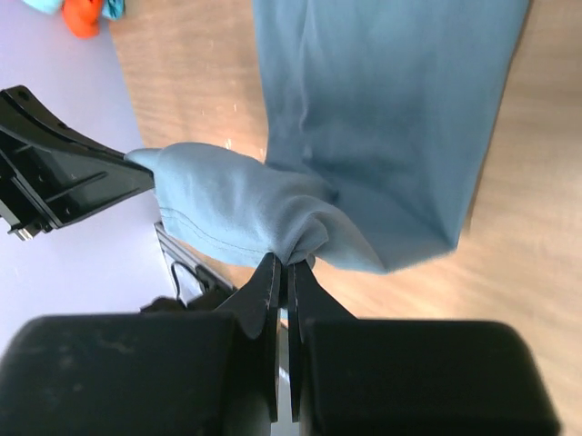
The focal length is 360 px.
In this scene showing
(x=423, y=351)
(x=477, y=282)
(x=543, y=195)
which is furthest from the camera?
(x=477, y=282)

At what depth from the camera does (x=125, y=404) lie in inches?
1.15

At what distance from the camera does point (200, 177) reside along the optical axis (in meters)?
0.218

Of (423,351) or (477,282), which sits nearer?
(423,351)

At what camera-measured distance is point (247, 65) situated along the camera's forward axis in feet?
1.165

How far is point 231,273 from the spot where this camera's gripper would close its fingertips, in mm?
473

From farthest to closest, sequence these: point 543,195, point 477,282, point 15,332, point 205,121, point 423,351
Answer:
point 15,332 > point 205,121 > point 477,282 > point 543,195 > point 423,351

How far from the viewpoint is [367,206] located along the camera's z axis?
0.272 metres

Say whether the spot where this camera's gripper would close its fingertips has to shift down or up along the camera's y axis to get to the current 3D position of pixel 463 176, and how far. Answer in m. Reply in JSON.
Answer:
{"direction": "up", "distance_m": 0.044}

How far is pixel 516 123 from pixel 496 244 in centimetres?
7.9

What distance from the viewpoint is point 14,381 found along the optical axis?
30 millimetres

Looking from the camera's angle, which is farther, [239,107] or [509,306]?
[239,107]

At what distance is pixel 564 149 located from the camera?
0.183 metres

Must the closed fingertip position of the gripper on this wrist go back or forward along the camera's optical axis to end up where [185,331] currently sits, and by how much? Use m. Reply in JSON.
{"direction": "back", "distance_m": 0.116}

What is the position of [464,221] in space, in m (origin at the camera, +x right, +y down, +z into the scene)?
(0.115, 0.002, 0.237)

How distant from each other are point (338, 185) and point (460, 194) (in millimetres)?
98

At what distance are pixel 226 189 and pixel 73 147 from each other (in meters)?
0.141

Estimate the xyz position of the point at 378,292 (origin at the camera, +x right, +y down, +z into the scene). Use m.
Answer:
(0.082, 0.071, 0.337)

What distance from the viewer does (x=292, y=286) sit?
106 mm

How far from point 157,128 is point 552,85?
567 millimetres

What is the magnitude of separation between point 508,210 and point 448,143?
0.178 feet

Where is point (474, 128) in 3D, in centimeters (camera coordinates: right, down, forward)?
(10.8, -5.3, 20.9)

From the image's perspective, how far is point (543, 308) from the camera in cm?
22.3

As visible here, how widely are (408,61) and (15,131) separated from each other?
26.4 cm

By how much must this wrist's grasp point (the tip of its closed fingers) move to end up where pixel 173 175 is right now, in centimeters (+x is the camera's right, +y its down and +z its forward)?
(-7.7, -4.6, 8.9)

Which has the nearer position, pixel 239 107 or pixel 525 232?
pixel 525 232

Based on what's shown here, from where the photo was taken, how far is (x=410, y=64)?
223 mm
